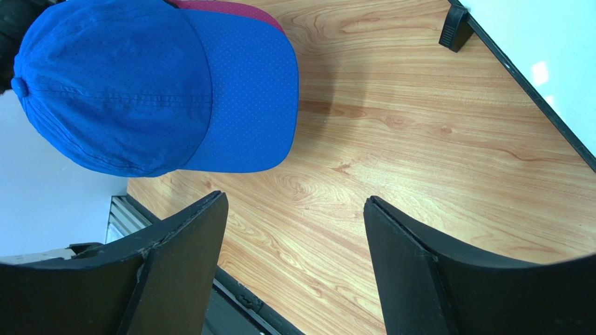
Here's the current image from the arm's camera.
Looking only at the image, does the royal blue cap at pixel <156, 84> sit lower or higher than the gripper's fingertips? Higher
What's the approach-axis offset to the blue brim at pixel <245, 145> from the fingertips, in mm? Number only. 126
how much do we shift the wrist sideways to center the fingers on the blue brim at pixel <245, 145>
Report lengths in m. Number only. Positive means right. -0.049
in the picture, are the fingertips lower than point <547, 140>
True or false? True
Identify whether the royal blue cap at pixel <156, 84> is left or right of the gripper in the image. left
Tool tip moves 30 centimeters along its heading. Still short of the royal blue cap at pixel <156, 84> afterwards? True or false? False
